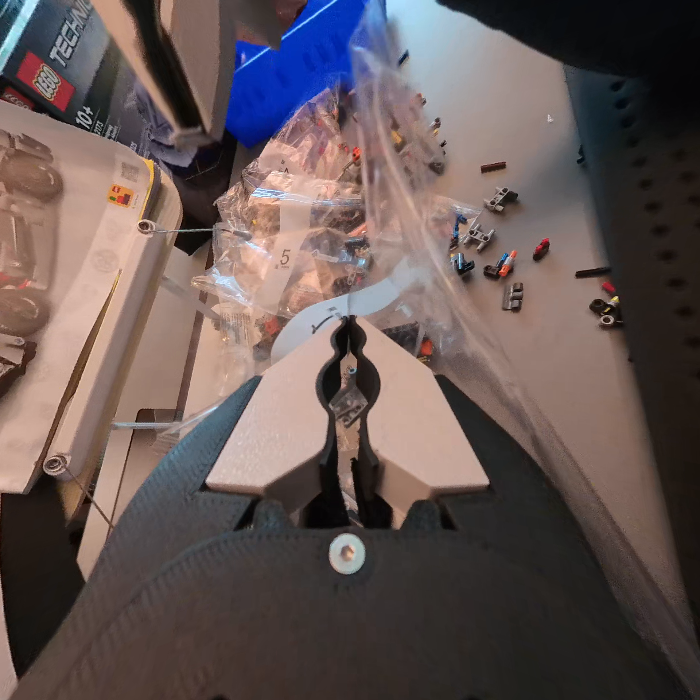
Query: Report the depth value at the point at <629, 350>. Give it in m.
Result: 0.220 metres
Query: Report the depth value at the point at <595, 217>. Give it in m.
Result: 0.258 metres
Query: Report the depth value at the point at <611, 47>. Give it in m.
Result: 0.199 metres
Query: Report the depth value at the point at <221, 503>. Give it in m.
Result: 0.060 metres
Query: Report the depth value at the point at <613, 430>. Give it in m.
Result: 0.215 metres
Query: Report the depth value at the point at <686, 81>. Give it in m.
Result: 0.231 metres
